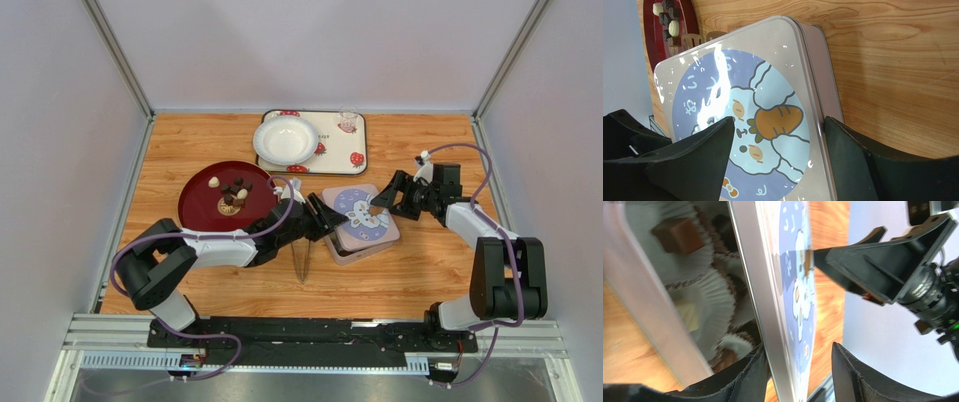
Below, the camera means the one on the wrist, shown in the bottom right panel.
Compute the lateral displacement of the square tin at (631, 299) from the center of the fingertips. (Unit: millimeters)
left: 120 millimeters
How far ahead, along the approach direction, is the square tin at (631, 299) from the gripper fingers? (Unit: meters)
roughly 0.026 meters
